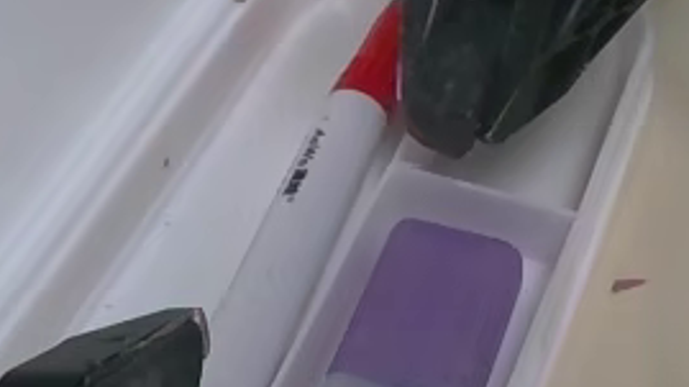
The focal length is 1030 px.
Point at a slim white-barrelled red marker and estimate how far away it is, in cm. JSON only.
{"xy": [254, 324], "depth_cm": 18.8}
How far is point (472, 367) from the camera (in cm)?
17.9
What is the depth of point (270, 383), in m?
0.183
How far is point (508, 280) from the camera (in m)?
0.189
